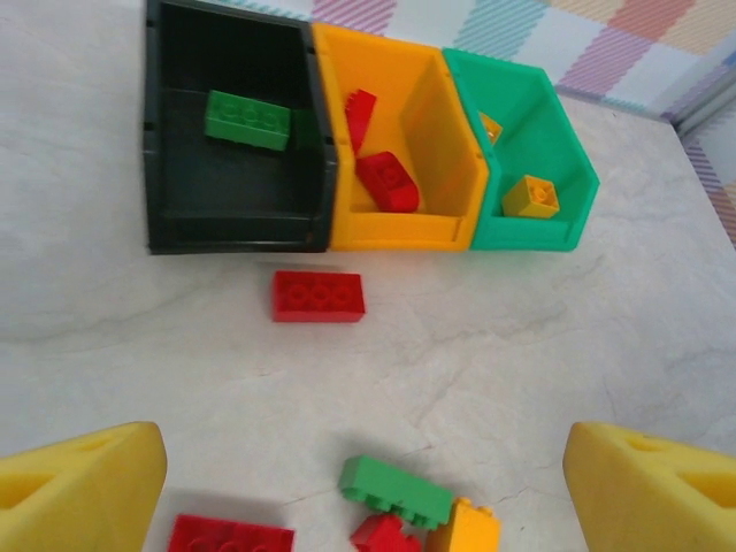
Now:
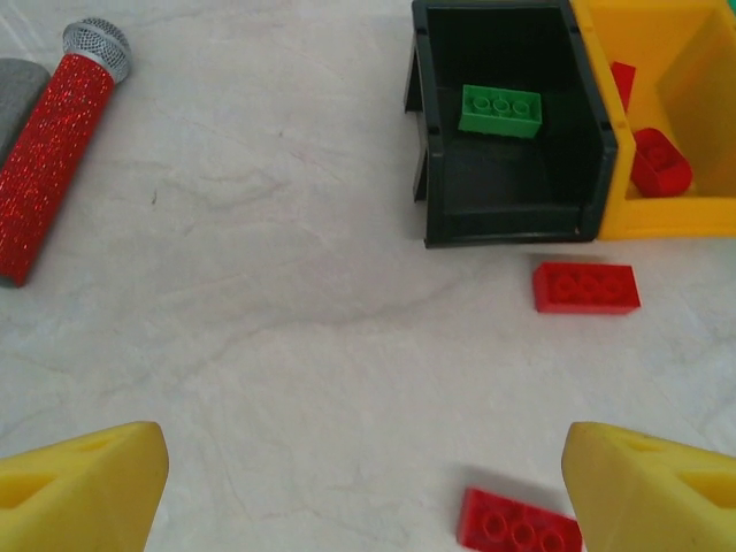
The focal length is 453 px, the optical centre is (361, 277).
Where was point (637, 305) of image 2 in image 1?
[363, 311]
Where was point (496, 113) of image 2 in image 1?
[244, 122]
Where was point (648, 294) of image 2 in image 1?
[379, 302]
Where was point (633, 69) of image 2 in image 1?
[374, 98]
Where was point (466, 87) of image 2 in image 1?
[214, 93]
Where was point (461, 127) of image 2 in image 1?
[208, 132]
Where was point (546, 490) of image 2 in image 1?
[267, 504]
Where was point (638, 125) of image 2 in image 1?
[378, 149]
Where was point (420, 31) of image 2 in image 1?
[148, 23]
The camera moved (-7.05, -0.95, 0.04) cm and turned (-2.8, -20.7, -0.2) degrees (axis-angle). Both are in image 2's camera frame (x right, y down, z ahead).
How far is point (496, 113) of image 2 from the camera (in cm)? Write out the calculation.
Match in image 1: (244, 122)
Lens distortion: small
With the camera's turn undone = (244, 122) rotated by (2.8, 20.7, 0.2) degrees = (410, 101)
Disparity in x = 410 − 496 = -86 px
Pixels from centre = 410 − 361 = 49 px
Depth = (focal length × move right − pixels from centre × move ahead) ÷ disparity = (453 × (-7.05) − 49 × 0.04) ÷ (-86) = (-3193.65 − 1.96) ÷ (-86) = -3195.61 ÷ (-86) = 37.2 cm
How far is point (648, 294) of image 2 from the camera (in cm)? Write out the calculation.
Match in image 1: (379, 302)
Lens distortion: small
With the camera's turn undone = (379, 302) rotated by (2.8, 20.7, 0.2) degrees = (553, 281)
Disparity in x = 553 − 648 = -95 px
Pixels from centre = 553 − 361 = 192 px
Depth = (focal length × move right − pixels from centre × move ahead) ÷ disparity = (453 × (-7.05) − 192 × 0.04) ÷ (-95) = (-3193.65 − 7.68) ÷ (-95) = -3201.33 ÷ (-95) = 33.7 cm
